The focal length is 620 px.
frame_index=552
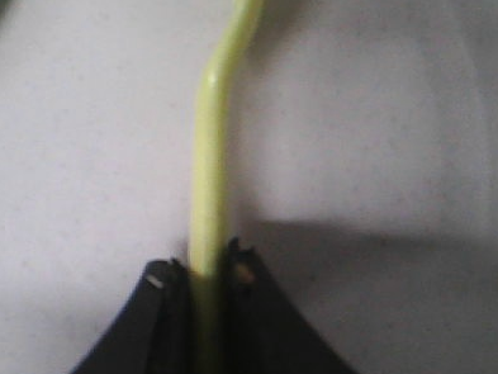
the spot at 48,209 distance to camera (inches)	5.5
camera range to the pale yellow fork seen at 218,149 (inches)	5.0
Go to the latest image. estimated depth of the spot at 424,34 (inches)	5.2
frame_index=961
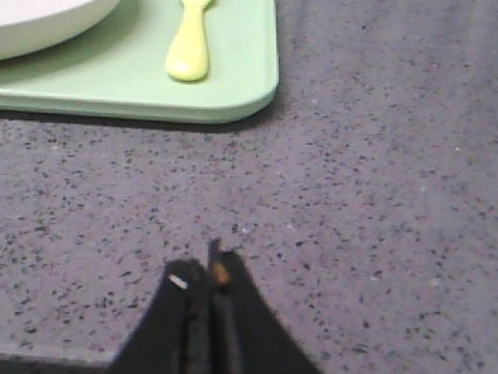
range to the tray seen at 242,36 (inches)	14.5
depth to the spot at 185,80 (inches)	12.4
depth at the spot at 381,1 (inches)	17.3
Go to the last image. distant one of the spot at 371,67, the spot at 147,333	spot at 371,67
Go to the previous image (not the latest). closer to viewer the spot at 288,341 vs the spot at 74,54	spot at 288,341
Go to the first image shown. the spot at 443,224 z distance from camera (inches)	5.2
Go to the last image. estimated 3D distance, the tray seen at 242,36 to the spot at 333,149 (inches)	4.9
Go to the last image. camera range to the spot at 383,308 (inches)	8.1
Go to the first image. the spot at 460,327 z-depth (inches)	5.0
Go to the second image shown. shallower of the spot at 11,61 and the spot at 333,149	spot at 333,149
